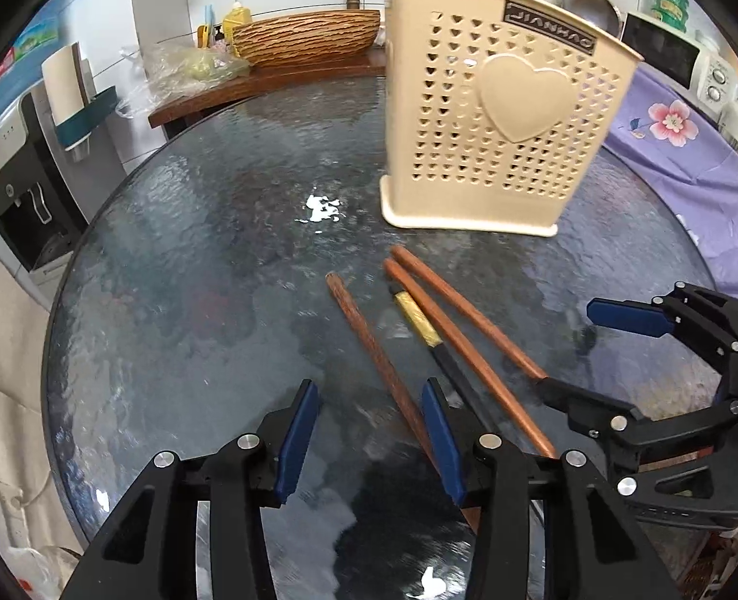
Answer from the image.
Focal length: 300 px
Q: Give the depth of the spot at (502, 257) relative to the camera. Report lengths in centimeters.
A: I'd say 17.8 centimeters.
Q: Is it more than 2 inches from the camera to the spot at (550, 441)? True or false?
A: true
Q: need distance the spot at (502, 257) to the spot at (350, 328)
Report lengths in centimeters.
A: Roughly 10.9 centimeters in a straight line.
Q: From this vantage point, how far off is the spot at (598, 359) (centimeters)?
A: Roughly 13.8 centimeters.
